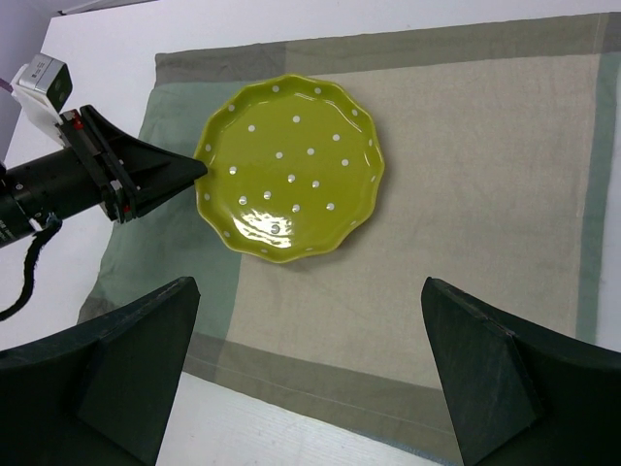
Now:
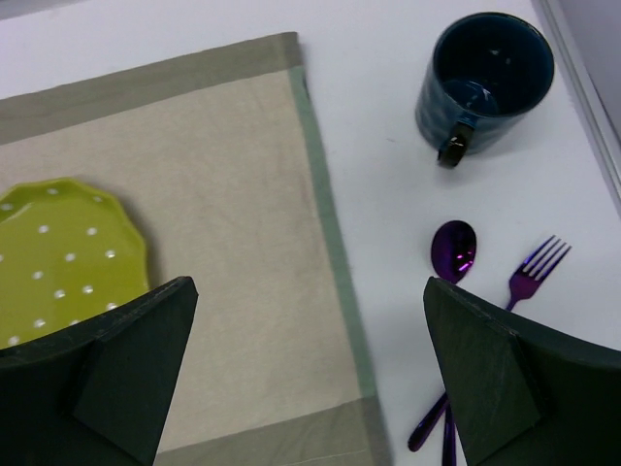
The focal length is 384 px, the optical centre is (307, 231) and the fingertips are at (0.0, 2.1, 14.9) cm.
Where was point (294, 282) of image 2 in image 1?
[532, 273]
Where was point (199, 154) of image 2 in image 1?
[470, 123]
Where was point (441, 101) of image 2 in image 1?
out of view
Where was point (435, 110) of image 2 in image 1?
out of view
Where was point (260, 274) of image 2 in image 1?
[497, 253]
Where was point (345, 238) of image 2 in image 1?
[608, 249]
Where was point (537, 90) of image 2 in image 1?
out of view
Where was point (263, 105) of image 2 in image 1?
[556, 88]
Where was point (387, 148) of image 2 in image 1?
out of view
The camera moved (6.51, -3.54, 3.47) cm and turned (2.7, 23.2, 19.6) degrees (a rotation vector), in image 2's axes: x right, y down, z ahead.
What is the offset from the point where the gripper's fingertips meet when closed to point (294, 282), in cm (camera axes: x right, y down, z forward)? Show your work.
In image 1: (532, 273)
Lens distortion: small
With the camera's turn undone = (532, 273) rotated by (-2.7, -23.2, -19.6) degrees = (362, 241)
Disparity in x = 362 - 294 = 68 px
Pixels from centre = 362 - 307 = 55 px
Depth = (focal length * move right - pixels from centre * move ahead) / disparity = (384 * 6.51 - 55 * 3.47) / 68 = (2499.84 - 190.85) / 68 = 2308.99 / 68 = 34.0 cm
Right of the camera = (x - centre x) * depth / focal length = (294 - 307) * 34.0 / 384 = -1.2 cm
Down from the camera = (y - centre y) * depth / focal length = (282 - 231) * 34.0 / 384 = 4.5 cm
Offset = (right, down, depth) - fingertips = (-1.2, 4.5, 34.0) - (0.0, 2.1, 14.9) = (-1.2, 2.4, 19.1) cm
Is that point where the fingertips would close? no
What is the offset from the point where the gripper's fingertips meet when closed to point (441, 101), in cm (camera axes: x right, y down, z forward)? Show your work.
In image 1: out of view, so can't triangulate
Estimated depth: about 28.7 cm
Right of the camera: about 10.2 cm
Down from the camera: about -9.8 cm
Offset = (right, down, depth) - fingertips = (10.2, -9.8, 28.7) - (0.0, 2.1, 14.9) = (10.2, -11.9, 13.8) cm
Is that point where the fingertips would close? no
